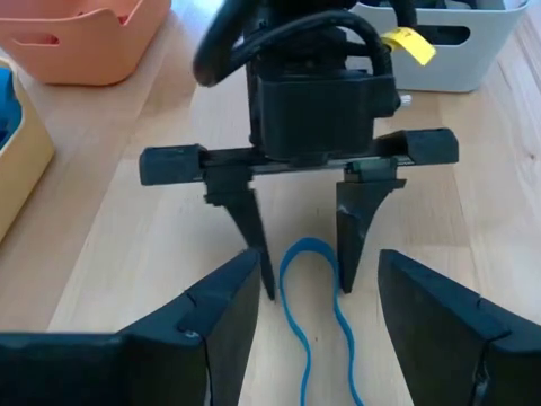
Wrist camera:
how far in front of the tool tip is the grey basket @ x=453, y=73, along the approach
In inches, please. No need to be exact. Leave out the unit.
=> 10
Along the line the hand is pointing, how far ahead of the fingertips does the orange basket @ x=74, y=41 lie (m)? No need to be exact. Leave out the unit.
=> 0.26
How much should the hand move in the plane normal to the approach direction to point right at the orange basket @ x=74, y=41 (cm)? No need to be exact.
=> 20 to the left, then 8 up
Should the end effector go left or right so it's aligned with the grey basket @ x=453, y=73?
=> right
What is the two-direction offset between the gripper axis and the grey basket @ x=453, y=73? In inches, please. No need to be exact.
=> 5 to the right, then 2 up
